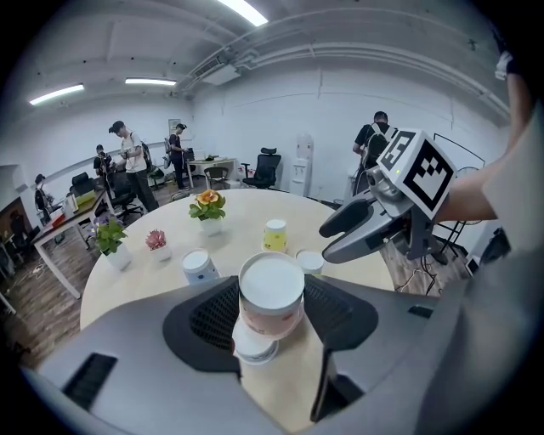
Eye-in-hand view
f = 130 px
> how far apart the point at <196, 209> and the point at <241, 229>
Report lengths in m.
Roughly 0.161 m.
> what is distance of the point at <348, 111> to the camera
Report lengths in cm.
I'd estimate 166.2 cm.
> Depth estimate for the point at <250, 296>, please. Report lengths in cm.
The depth is 7.8 cm.
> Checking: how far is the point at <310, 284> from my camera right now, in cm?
Depth: 8.1 cm.
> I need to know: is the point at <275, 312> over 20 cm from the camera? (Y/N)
N
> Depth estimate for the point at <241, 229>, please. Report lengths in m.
The camera is 0.431 m from the point at <241, 229>.
